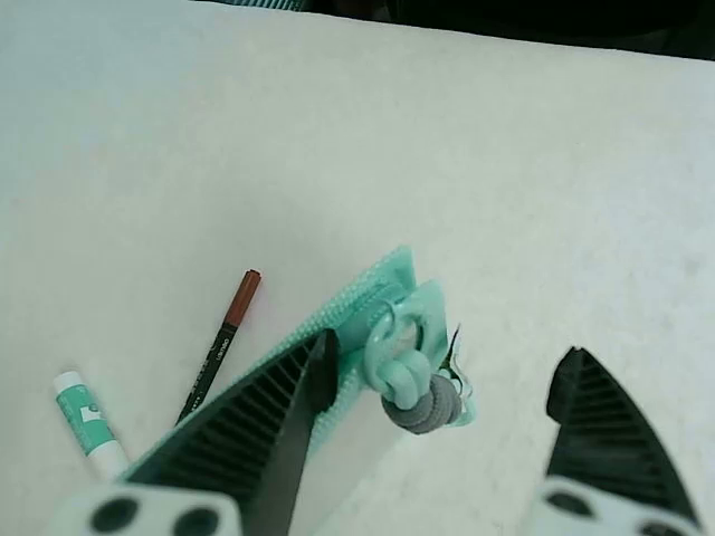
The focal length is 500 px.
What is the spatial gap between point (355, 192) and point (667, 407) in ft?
0.749

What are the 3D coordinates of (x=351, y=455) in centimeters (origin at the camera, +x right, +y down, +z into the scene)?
(-1.0, 11.2, 30.3)

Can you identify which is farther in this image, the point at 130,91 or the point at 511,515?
the point at 130,91

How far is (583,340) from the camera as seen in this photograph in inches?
11.73

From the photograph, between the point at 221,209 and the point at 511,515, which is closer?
the point at 511,515

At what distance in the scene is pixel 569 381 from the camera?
4.25 inches

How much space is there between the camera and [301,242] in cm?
34.6

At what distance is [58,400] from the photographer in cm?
32.9

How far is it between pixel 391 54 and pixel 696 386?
29.2 centimetres

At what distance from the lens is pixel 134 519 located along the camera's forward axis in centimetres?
7.2

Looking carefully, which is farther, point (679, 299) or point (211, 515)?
point (679, 299)

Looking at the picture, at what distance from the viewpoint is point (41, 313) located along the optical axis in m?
0.367

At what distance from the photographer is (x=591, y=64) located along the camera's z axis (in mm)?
342

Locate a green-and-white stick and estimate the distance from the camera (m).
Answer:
(86, 420), 0.321 m

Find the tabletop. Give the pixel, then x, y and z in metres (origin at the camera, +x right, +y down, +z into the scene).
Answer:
[535, 145], at (0.111, -0.081, 0.334)

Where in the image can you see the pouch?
[375,314]

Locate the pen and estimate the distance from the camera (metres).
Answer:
[217,345], 0.327 metres

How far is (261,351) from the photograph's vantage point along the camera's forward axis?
0.330m

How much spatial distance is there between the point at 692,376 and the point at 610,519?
0.848ft

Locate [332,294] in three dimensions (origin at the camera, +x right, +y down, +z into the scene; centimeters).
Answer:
(-2.4, 1.7, 33.2)

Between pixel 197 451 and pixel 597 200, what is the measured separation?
29.8 cm
